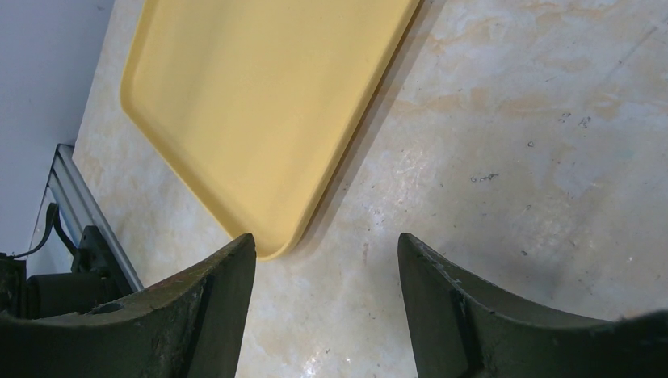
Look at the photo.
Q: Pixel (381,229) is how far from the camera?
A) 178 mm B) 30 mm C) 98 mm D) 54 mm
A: A
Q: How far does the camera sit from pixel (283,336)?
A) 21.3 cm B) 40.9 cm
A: A
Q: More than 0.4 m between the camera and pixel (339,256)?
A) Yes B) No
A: B
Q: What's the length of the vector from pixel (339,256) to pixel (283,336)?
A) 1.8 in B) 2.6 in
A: B
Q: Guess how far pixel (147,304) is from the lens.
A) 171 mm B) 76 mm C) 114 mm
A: B
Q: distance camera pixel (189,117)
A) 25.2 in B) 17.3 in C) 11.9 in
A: C
